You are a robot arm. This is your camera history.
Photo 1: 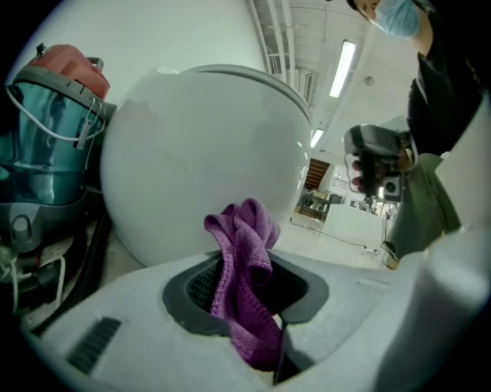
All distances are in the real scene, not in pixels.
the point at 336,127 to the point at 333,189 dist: 3090 millimeters
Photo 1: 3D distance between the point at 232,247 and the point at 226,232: 15 millimeters
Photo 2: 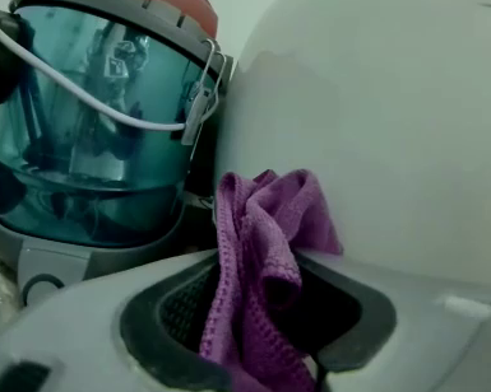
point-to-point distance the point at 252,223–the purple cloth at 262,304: 41 millimeters
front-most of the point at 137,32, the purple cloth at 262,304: the purple cloth at 262,304
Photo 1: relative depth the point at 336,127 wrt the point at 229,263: 2589 millimeters
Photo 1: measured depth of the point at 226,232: 102 millimeters
